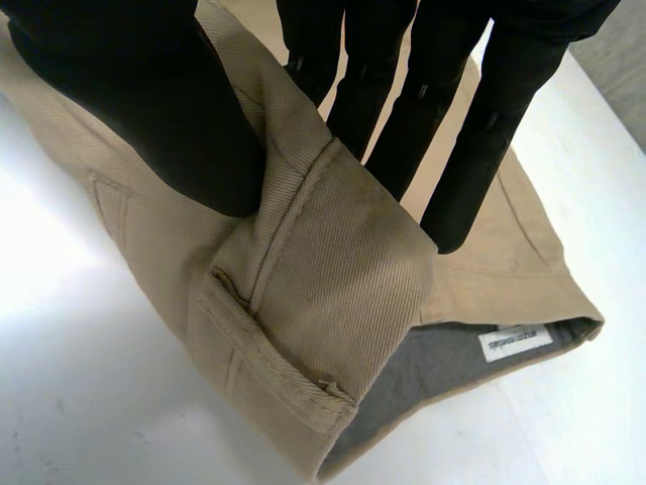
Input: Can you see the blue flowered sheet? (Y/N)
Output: N
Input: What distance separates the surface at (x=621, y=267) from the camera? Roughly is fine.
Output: About 40cm
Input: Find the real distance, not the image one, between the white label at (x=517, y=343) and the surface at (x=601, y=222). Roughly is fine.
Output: About 24cm
